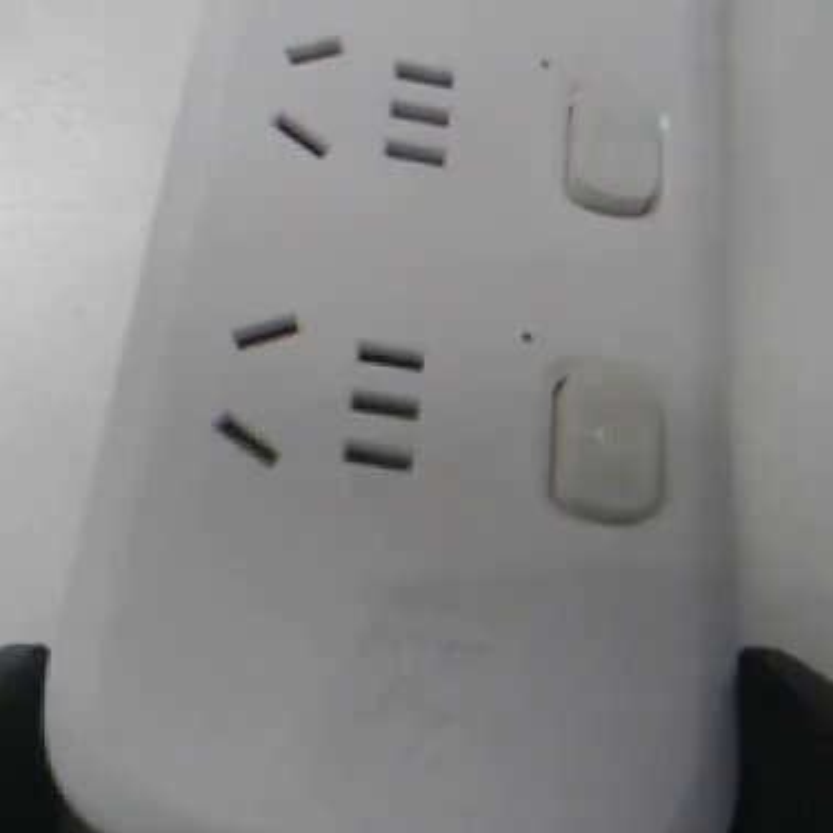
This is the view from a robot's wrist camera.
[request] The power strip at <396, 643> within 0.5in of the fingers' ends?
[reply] No
